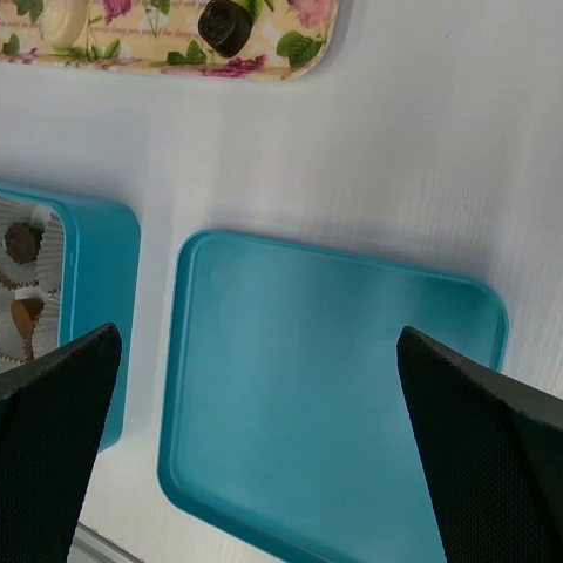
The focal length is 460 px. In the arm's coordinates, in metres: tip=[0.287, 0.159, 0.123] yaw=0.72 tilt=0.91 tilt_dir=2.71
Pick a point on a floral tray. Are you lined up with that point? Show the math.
Floral tray: pixel (131, 35)
Spot straight below the gripper: (356, 302)
Offset right in the picture ≈ -0.146 m
Offset up in the picture ≈ 0.164 m
Picture right, in the arm's axes = (cos(yaw), sin(yaw)) = (cos(0.72), sin(0.72)) = (0.752, 0.659)
Picture up, in the arm's axes = (-sin(yaw), cos(yaw)) = (-0.659, 0.752)
Move = offset right × picture right + offset up × picture up = -0.146 × (0.752, 0.659) + 0.164 × (-0.659, 0.752) = (-0.218, 0.027) m
New position = tip + move = (0.287, 0.159) + (-0.218, 0.027) = (0.069, 0.186) m
Distance to move = √((-0.218)² + 0.027²) = 0.220 m
Lined up (within 0.02 m)? 0.220 ≥ 0.02, so no
